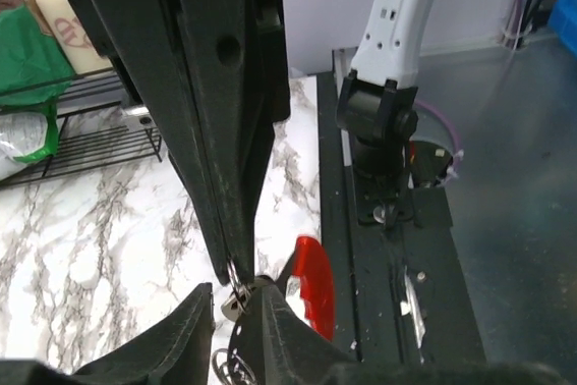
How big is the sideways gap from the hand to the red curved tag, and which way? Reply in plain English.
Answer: For the fingers to line up with the red curved tag, the hand should shift 34 mm right.
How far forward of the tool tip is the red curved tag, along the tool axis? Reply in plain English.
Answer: Projected onto the approach axis, the distance from the fingertips to the red curved tag comes to 34 mm.
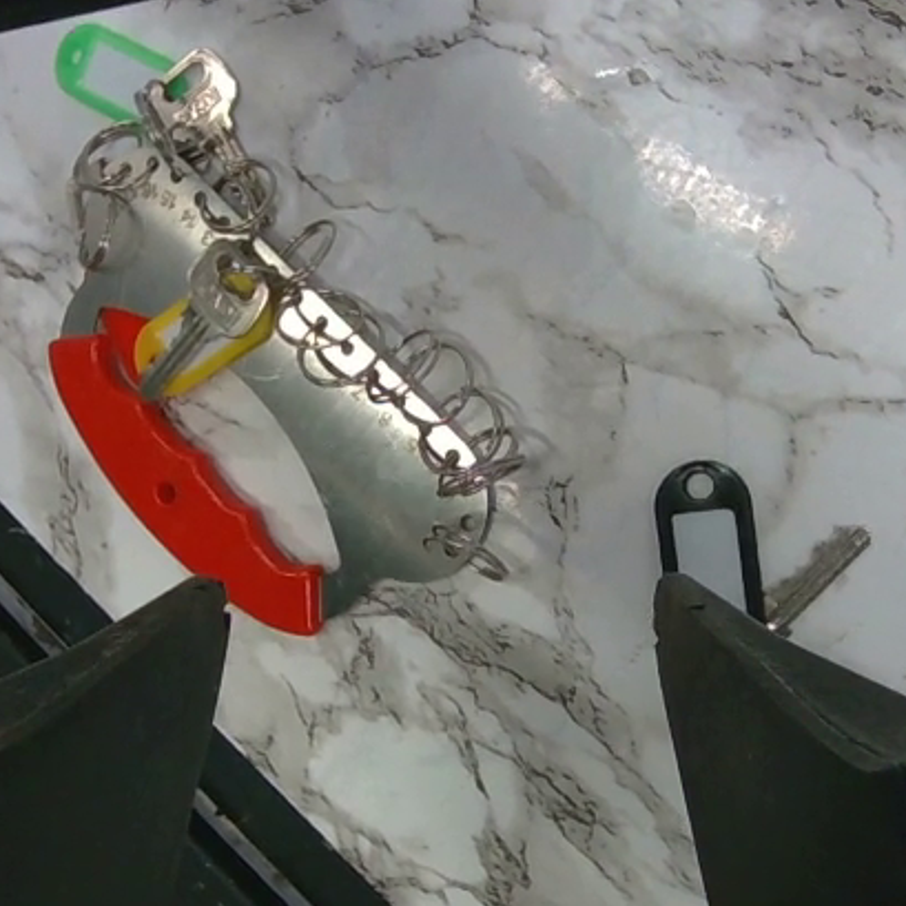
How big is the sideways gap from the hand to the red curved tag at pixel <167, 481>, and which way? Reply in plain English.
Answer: For the fingers to line up with the red curved tag at pixel <167, 481>, the hand should shift 81 mm left.
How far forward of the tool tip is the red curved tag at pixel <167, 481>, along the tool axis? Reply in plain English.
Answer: Projected onto the approach axis, the distance from the fingertips to the red curved tag at pixel <167, 481> comes to 81 mm.
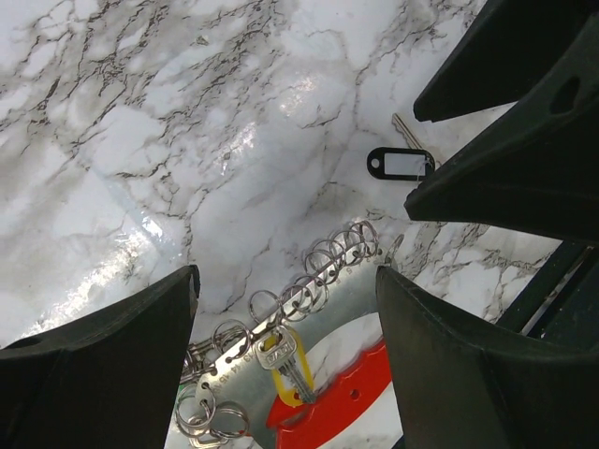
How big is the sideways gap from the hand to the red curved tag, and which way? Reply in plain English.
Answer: For the fingers to line up with the red curved tag, the hand should shift 44 mm right.
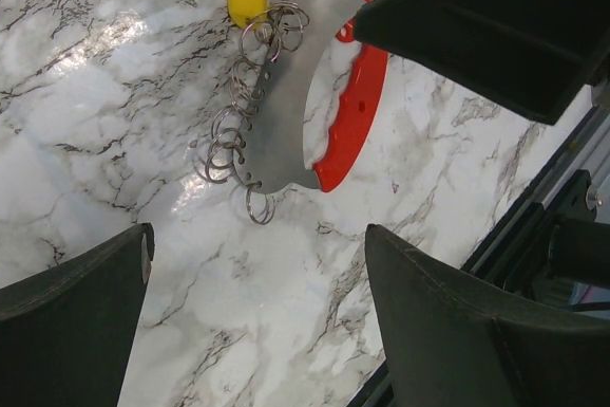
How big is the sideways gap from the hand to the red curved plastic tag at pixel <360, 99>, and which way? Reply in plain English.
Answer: For the fingers to line up with the red curved plastic tag at pixel <360, 99>, the hand should shift 61 mm right.
